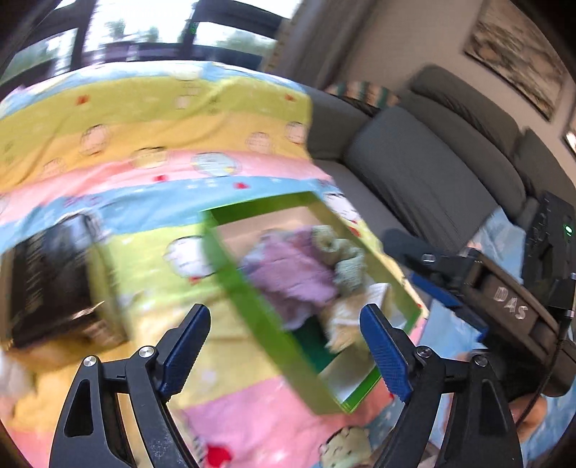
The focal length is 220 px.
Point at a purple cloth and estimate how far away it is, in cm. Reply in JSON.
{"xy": [283, 265], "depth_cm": 24.0}
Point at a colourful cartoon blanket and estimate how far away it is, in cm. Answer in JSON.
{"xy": [143, 147], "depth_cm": 38.5}
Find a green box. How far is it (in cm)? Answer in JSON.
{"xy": [280, 345], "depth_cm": 20.2}
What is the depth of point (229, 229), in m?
0.309
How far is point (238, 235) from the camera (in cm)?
33.3
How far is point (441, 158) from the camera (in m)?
0.600
